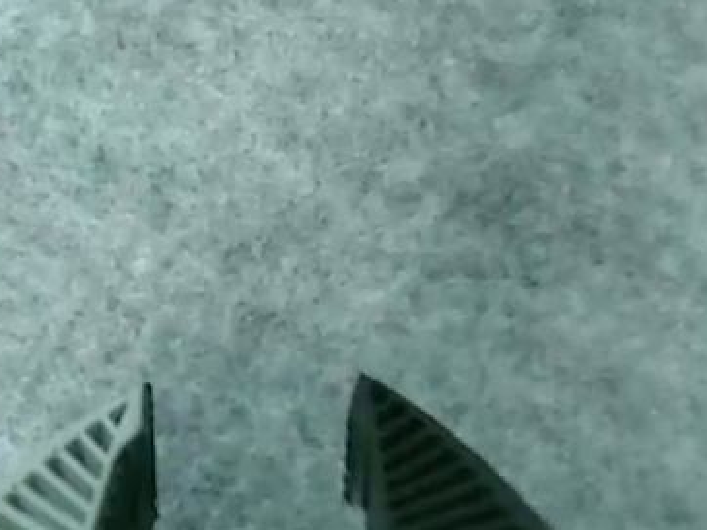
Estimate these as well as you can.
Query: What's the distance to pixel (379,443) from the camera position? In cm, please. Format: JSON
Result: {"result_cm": 10.9}
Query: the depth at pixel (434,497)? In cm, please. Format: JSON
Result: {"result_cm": 9.9}
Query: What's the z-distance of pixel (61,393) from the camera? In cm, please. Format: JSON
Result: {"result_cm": 14.6}
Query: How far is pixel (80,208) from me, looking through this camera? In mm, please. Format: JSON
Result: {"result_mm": 144}
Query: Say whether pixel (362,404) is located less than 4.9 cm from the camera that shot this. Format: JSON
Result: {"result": false}
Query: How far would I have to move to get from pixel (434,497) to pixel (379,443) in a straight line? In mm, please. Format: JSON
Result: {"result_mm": 12}
